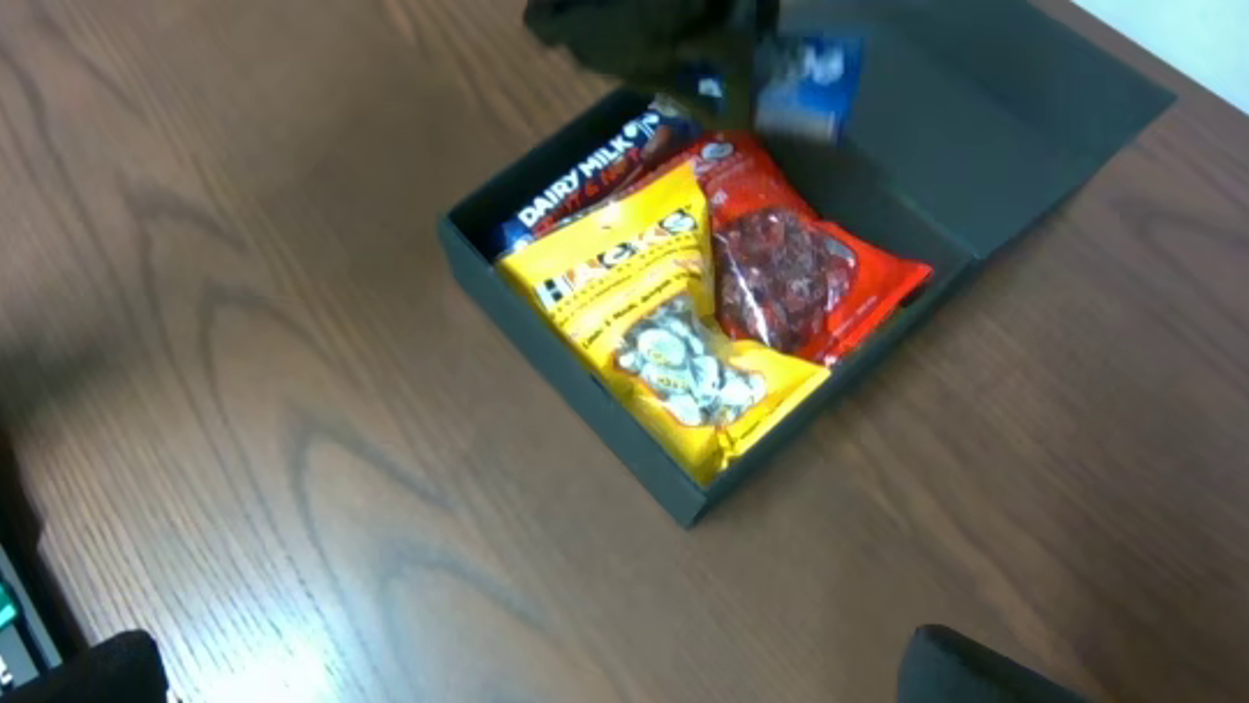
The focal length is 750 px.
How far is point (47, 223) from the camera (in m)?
0.509
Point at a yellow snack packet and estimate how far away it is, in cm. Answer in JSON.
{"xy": [616, 274], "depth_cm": 37.5}
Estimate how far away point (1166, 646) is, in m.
0.368
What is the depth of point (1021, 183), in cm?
45.2
